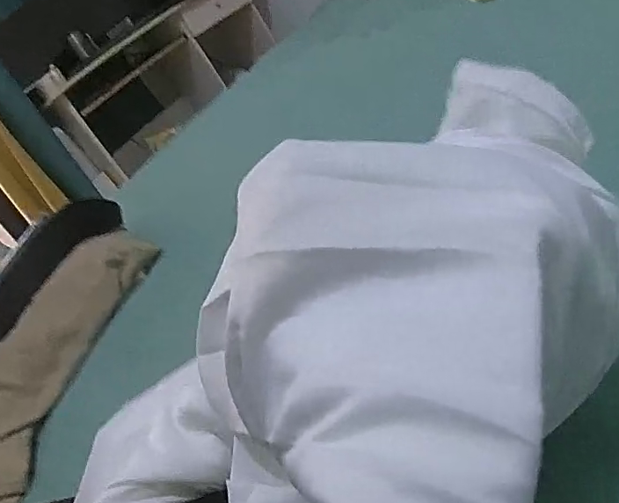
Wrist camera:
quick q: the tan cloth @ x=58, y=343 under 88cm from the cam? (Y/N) Y
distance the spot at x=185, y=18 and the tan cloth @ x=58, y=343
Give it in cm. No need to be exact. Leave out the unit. 162
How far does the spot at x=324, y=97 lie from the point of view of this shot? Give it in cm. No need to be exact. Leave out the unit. 66
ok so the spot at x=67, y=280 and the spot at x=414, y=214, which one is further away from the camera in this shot spot at x=67, y=280
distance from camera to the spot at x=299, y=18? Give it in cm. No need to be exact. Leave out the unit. 210
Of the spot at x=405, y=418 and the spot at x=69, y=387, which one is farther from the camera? spot at x=69, y=387
